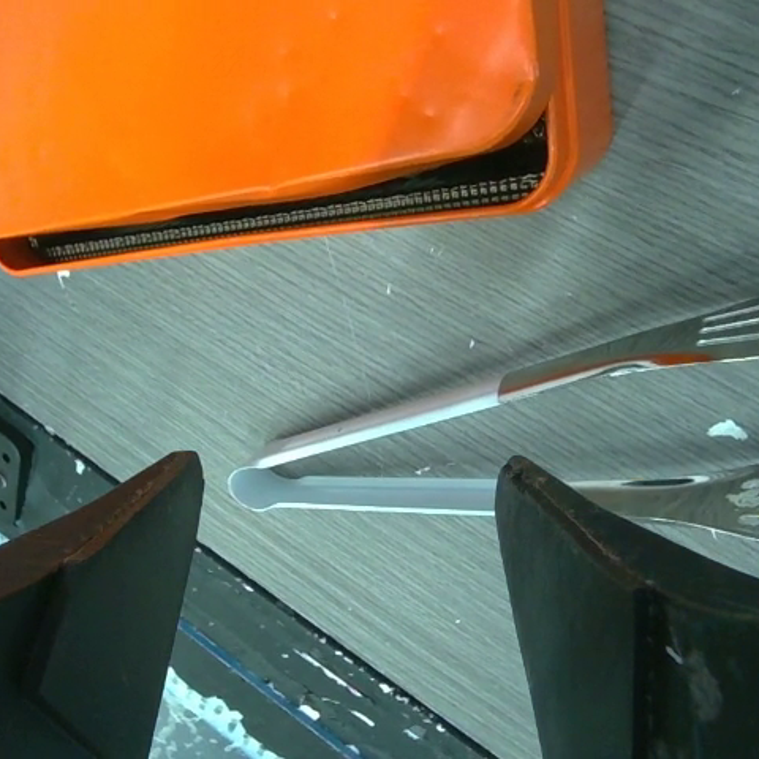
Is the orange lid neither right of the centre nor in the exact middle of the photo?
Yes.
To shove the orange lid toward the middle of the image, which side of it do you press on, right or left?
Left.
